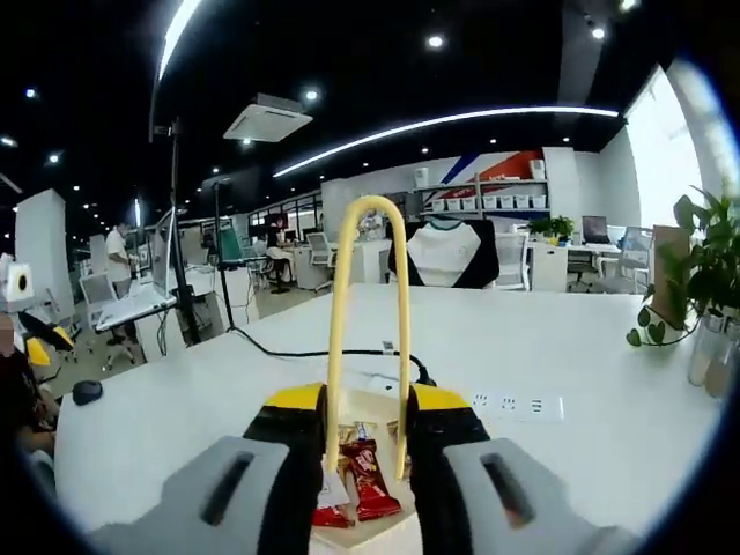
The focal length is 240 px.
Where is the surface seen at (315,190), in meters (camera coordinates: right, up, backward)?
(-1.250, 2.081, -5.576)

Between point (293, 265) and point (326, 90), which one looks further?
point (293, 265)

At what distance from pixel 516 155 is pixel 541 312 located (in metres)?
4.664

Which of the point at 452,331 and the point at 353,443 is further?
the point at 452,331

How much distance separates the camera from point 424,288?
89.0cm

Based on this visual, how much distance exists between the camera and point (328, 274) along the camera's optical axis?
4141mm

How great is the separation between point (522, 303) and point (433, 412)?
67.6 centimetres

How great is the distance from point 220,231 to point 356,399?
1.754 meters

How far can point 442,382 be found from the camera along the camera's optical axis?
0.332 m

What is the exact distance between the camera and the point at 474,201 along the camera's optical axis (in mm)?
4188

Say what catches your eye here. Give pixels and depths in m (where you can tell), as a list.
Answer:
- wooden tray [374, 534]
- power strip [515, 405]: 0.244 m

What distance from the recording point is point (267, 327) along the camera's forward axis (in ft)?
2.005

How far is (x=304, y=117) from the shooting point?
8.104 feet

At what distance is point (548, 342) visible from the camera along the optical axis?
14.53 inches

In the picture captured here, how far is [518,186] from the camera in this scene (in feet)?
12.065

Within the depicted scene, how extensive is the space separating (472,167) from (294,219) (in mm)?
4222

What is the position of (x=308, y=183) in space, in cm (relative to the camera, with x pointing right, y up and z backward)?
(-144.9, 229.8, -562.4)

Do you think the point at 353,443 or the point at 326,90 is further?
the point at 326,90
